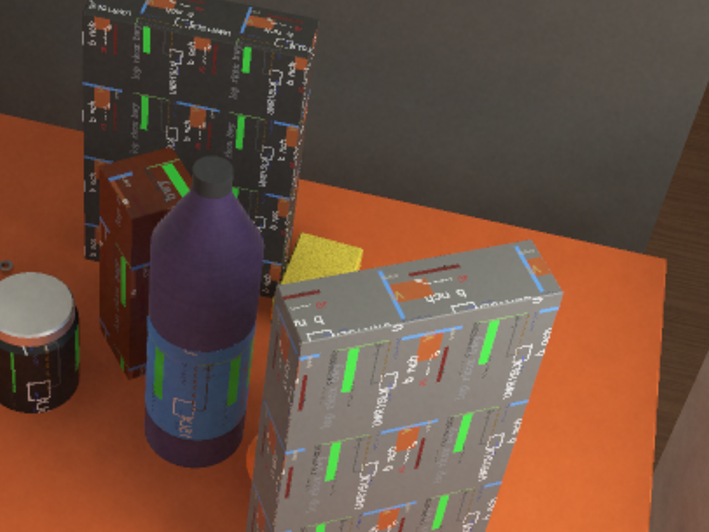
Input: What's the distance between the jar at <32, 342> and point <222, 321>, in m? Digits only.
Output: 0.19
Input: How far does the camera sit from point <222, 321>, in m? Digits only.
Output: 1.18
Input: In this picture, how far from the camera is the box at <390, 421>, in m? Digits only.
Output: 1.07
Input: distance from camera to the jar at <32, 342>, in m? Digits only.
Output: 1.26
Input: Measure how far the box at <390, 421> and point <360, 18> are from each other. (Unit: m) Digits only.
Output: 0.69
